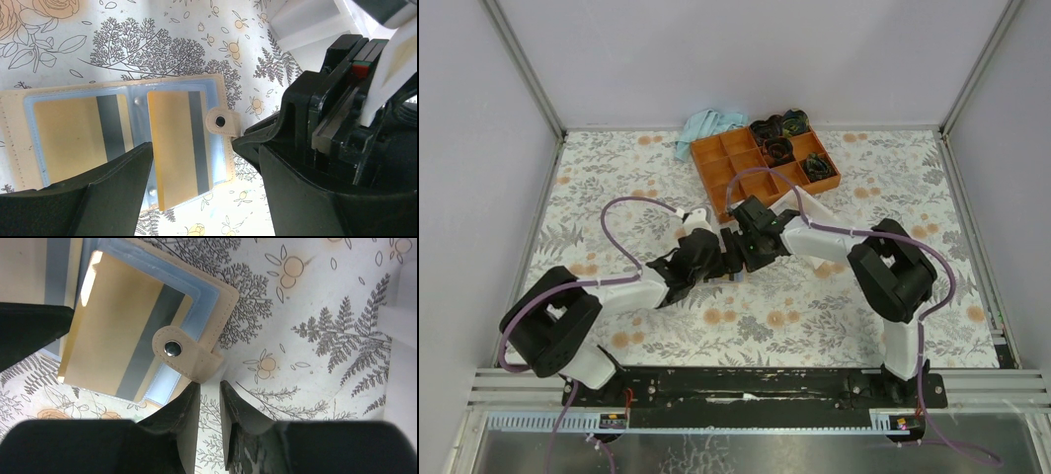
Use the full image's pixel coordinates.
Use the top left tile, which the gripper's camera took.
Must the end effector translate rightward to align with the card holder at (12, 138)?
No.
